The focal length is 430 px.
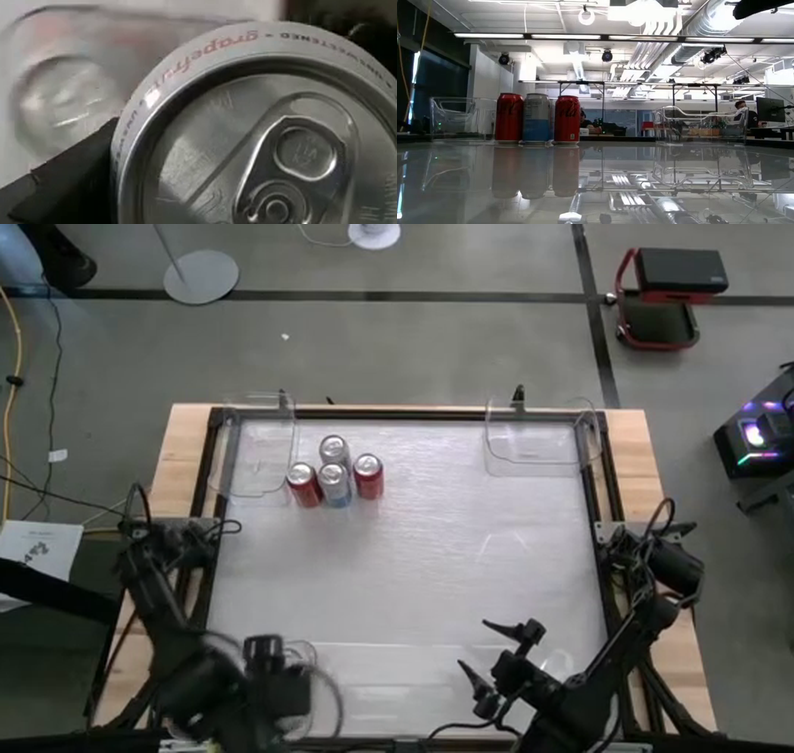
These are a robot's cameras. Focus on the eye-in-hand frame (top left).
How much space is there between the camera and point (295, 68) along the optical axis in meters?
0.080

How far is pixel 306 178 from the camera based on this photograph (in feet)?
0.271

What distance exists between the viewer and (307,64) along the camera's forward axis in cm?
7.8

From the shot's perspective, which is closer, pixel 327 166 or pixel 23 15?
pixel 327 166

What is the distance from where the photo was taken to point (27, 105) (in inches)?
13.44

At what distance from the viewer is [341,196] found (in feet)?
0.272

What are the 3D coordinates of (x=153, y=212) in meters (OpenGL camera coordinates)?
(-0.009, -0.019, -0.087)

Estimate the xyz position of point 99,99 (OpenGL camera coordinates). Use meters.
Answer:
(-0.076, 0.010, -0.343)

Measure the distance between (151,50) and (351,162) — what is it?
0.880 ft

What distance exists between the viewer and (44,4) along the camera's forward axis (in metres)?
0.322

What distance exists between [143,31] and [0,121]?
0.427 ft

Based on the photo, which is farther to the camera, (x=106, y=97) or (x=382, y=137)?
(x=106, y=97)

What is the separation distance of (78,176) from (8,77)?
0.945 feet

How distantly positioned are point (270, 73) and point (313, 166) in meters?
0.020

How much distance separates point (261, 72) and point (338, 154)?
0.071 ft

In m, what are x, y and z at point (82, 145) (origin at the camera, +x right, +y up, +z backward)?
(-0.024, -0.007, -0.092)

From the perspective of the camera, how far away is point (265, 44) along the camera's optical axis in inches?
3.13

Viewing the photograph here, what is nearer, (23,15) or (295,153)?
(295,153)

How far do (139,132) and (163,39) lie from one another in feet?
0.850

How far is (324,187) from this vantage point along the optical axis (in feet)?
0.272

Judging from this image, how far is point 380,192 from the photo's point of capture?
8.2cm
